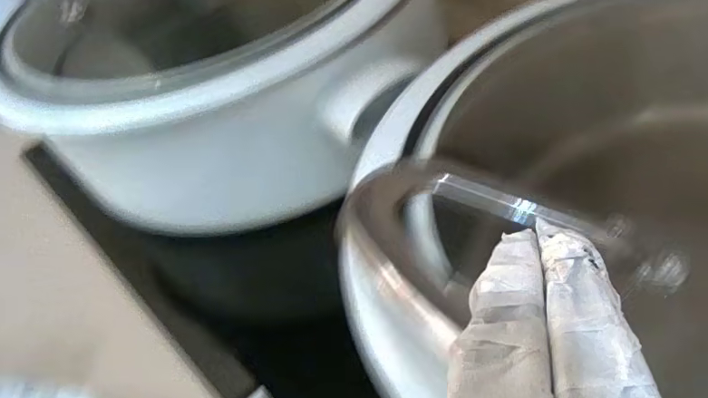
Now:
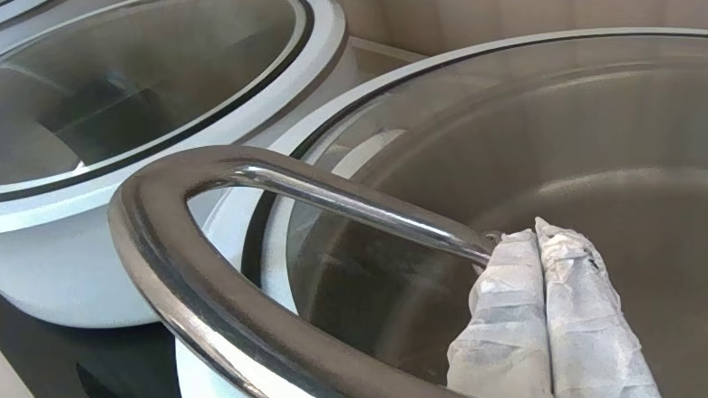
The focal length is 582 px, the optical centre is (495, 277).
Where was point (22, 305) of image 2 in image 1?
[111, 204]
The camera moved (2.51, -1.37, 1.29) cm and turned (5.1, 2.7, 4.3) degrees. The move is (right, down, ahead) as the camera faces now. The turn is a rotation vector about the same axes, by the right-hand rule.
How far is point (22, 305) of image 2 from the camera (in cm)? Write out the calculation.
In image 1: (111, 204)
Lens distortion: too large to triangulate
Depth ≈ 40.2 cm
